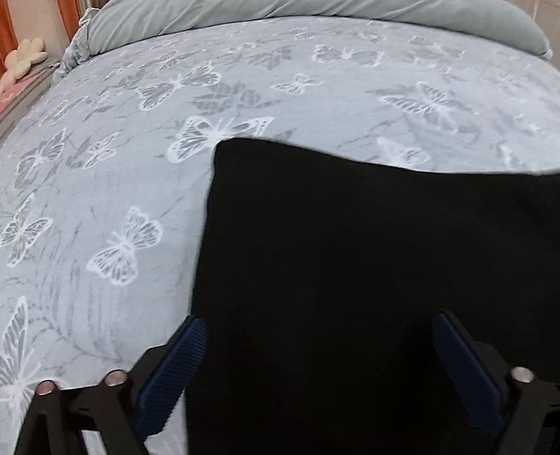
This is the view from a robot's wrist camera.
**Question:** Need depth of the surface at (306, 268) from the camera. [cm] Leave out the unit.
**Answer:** 17.1

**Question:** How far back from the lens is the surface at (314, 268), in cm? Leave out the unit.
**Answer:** 17.0

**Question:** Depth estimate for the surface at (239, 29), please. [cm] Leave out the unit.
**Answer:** 63.3

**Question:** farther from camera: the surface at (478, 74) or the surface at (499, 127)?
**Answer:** surface at (478, 74)

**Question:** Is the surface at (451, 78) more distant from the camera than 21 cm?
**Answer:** yes

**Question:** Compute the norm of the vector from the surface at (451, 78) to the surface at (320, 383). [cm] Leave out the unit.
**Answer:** 48.2

